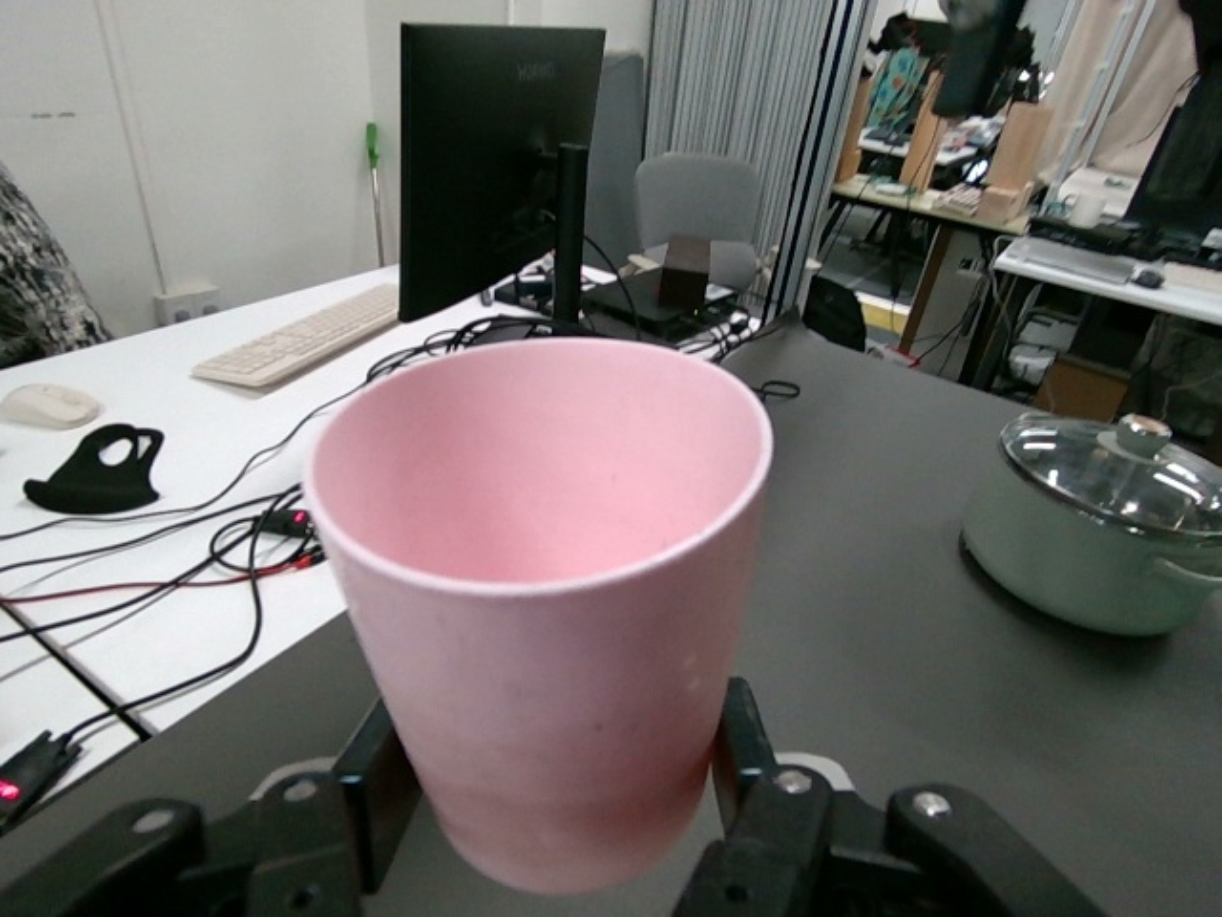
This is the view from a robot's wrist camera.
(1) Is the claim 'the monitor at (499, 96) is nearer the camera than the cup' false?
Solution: yes
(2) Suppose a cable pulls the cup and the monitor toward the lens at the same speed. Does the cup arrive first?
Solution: yes
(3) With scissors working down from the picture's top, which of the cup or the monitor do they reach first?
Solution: the monitor
